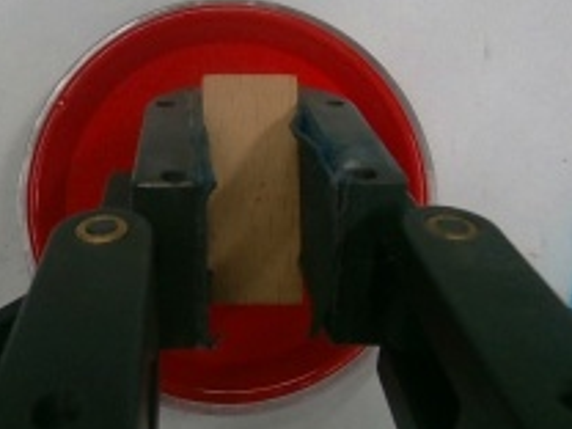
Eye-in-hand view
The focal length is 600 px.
distance from camera to the round red ink dish @ column 86, row 125 (centimeters): 11.1
the small wooden block @ column 251, row 185 z distance from camera (centimeters): 9.2
extra camera distance the spot at column 430, row 53 compared to the spot at column 444, row 345 (centimeters): 6.7
camera range to the spot at column 323, row 257 (centimeters): 8.6
depth of the spot at column 556, row 9 (centimeters): 13.7
